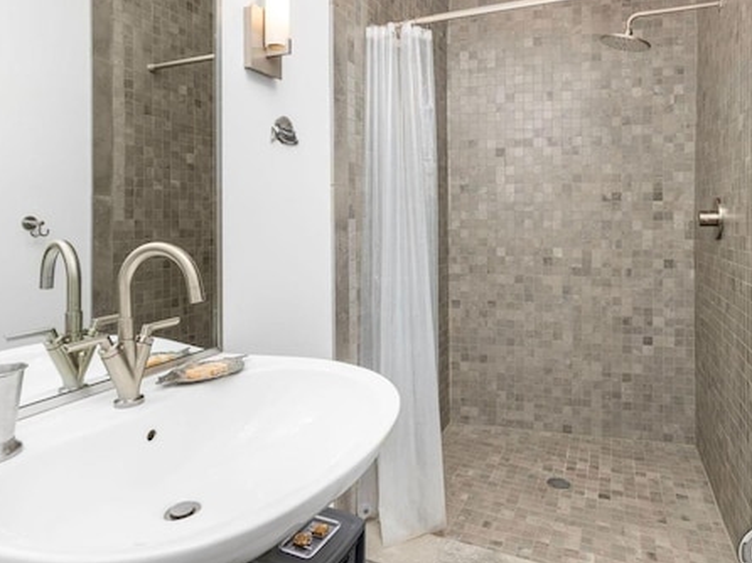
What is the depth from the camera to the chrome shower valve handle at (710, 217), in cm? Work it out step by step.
Edges: (716, 198), (717, 240)
Real size parallel to the image plane ≈ 15.1 cm
Size in the image = √((717 − 716)² + (240 − 198)²) = 42 px
Focal length ≈ 510 px
Distance from the camera = focal length × real size ÷ size in the image = 510 × 15.1 ÷ 42 = 183.4 cm
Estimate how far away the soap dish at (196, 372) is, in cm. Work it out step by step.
Edges: (157, 382), (244, 361)
Real size parallel to the image plane ≈ 19.1 cm
Size in the image = √((244 − 157)² + (382 − 361)²) = 89 px
Distance from the camera = focal length × real size ÷ size in the image = 510 × 19.1 ÷ 89 = 109.4 cm
